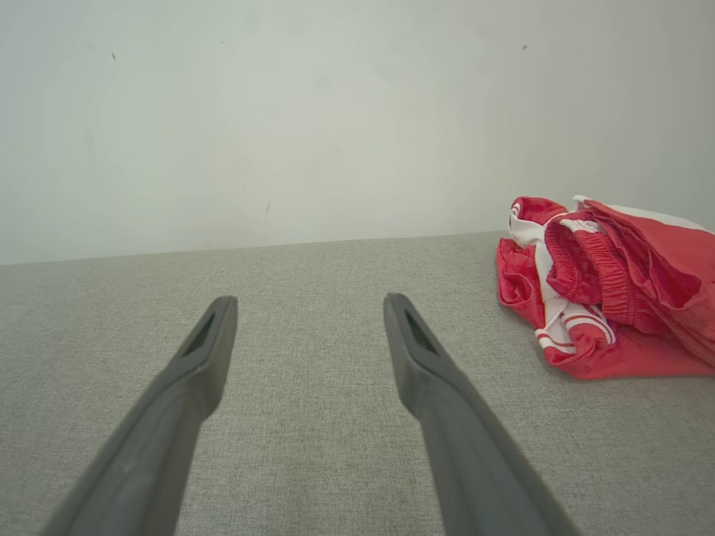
<question>What is the distance between the camera and pixel <81, 364>, in cm?</question>
<answer>The range from the camera to pixel <81, 364> is 26.8 centimetres.</answer>
<question>What's the distance from my viewpoint to pixel <492, 368>, in cm?</question>
<answer>The image puts pixel <492, 368> at a depth of 26.2 centimetres.</answer>
<question>How far from the camera would you say pixel <626, 416> is, in cm?</question>
<answer>From the lens, pixel <626, 416> is about 22.8 centimetres away.</answer>
<question>I'd like to know which is nearer the camera: pixel <121, 283> or pixel <176, 244>.</question>
<answer>Depth-wise, of pixel <121, 283> and pixel <176, 244>, the nearer is pixel <121, 283>.</answer>
<question>What's the distance to pixel <351, 150> from the camera position, in cm?</question>
<answer>Looking through the camera, pixel <351, 150> is about 57.8 centimetres away.</answer>
<question>How far back from the lens is pixel <208, 115>, in cm?</question>
<answer>Seen from the camera, pixel <208, 115> lies at a depth of 55.1 centimetres.</answer>
